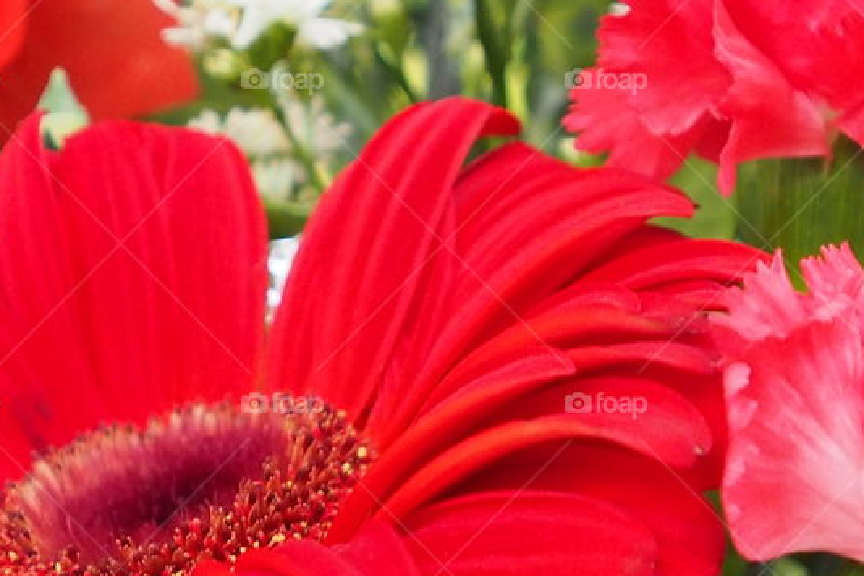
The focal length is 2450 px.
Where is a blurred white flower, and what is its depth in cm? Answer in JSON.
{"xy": [251, 4], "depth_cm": 26.7}
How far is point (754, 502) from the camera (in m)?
0.178
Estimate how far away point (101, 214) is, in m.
0.237
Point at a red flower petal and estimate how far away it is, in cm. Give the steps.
Pixel: (376, 254)
Edge pixels: (304, 390), (457, 99)
Apparent size = sqrt((457 - 304)**2 + (390 - 99)**2) = 329 px
Real size ~ 3.0 cm
Depth = focal length * real size / apparent size = 2450 * 3.0 / 329 = 22.3 cm
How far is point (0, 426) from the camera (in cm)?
24.6
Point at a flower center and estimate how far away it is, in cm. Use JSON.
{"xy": [172, 499], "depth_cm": 25.0}
